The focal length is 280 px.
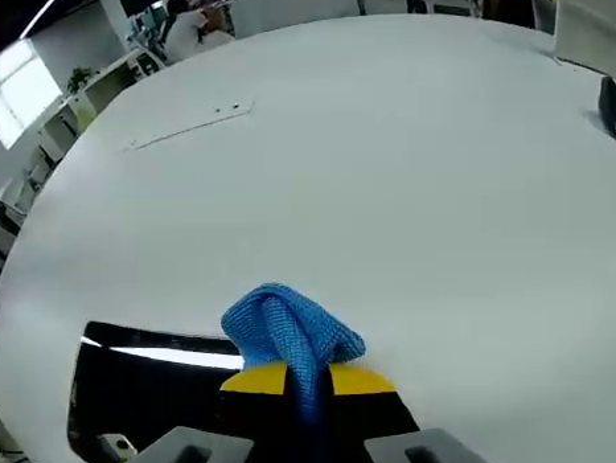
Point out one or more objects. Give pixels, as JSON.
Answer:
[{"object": "mirror", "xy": [139, 388]}]

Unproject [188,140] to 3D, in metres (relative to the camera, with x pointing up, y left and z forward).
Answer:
(0.144, 0.185, 0.390)

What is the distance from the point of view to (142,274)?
0.830ft

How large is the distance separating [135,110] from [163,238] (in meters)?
0.548

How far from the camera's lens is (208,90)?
1.665 feet

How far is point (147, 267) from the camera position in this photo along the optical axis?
257 millimetres

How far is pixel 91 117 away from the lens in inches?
106.45

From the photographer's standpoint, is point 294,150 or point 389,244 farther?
point 294,150

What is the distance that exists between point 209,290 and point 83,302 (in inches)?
7.50

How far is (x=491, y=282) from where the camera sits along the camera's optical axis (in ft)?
0.593

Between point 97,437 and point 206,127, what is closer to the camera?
point 97,437

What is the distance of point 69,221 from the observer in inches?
14.23

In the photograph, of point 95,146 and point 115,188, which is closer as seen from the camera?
point 115,188

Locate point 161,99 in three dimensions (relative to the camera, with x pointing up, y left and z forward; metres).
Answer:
(0.332, 0.357, 0.566)

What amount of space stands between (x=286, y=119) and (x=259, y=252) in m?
0.209

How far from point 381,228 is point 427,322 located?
3.46 inches

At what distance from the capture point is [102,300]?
0.798 feet

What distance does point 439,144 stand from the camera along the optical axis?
0.277m
